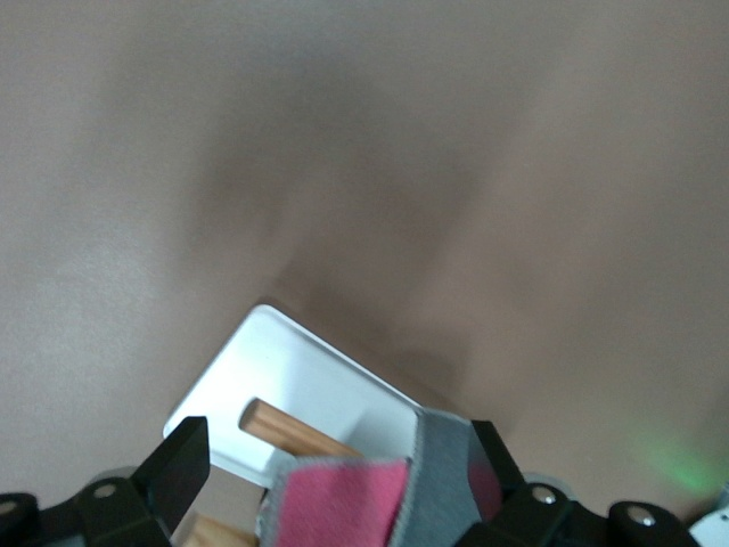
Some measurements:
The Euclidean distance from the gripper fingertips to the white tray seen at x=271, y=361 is 13.2 cm.
